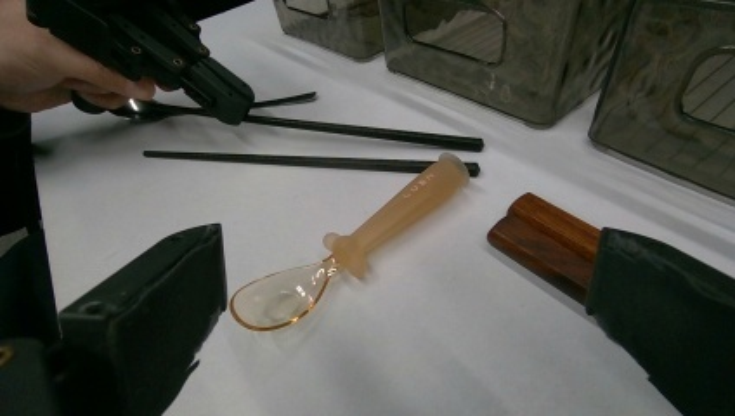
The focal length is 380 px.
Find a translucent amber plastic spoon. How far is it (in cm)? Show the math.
Location: (271, 302)
Endpoints: (240, 323), (467, 173)
Span in the image = sqrt((467 - 240)**2 + (323 - 173)**2) = 272 px
Actual span ~ 12.8 cm
Distance = focal length * actual span / span in the image = 380 * 12.8 / 272 = 17.9 cm
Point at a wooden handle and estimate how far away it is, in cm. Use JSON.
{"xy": [541, 236], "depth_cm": 15.8}
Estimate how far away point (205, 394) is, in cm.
14.6
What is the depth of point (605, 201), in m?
0.176
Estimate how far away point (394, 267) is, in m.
0.172
